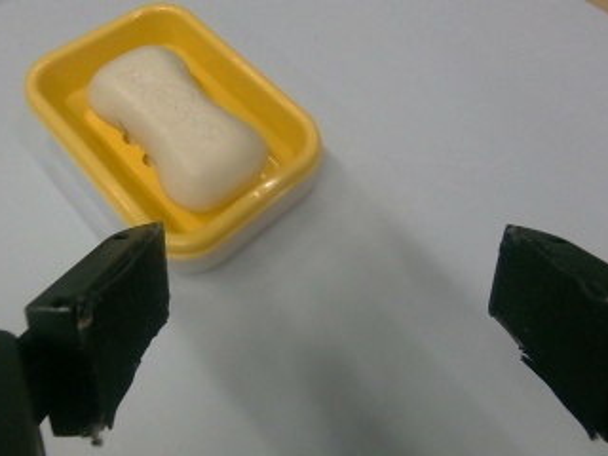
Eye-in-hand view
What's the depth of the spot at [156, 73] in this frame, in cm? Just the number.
18.6
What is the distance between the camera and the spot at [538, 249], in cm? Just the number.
8.0
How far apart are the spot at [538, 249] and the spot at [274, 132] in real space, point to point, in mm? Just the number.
150
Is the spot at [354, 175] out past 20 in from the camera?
no
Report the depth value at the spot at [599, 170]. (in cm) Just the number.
24.6
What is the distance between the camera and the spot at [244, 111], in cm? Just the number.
21.4
